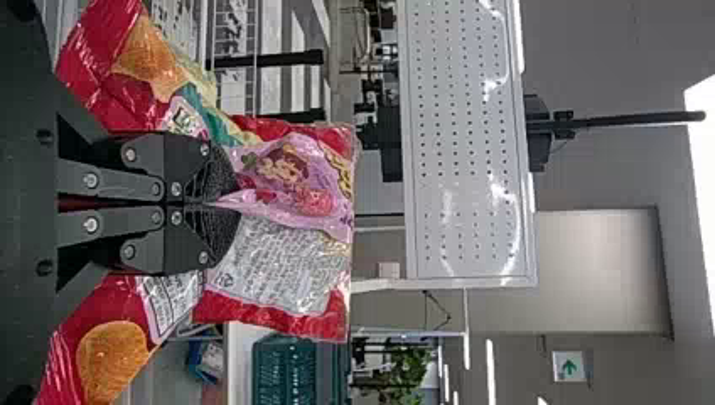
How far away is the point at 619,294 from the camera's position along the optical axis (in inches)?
80.68

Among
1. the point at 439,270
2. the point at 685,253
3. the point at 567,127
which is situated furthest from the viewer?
the point at 685,253

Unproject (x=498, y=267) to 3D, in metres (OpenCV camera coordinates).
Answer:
(0.203, 0.100, 0.549)

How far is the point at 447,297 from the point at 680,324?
1.22m

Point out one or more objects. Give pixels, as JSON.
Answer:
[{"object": "pink bag", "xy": [279, 260]}]

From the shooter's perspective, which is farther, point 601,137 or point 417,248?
point 601,137

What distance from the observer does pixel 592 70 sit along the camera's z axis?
2.67 meters

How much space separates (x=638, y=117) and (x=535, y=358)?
226.5cm

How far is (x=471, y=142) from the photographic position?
22.71 inches

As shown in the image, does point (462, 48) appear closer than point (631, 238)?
Yes

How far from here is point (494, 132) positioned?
576 mm

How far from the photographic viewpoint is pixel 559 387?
290.1cm

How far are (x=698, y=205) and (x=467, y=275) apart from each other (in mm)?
1790

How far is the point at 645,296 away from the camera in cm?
203.2

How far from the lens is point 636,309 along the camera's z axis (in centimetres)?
202.8

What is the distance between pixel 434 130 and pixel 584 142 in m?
2.75

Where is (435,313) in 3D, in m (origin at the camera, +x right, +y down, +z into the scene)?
(0.422, 0.650, 2.120)

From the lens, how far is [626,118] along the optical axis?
4.607 ft
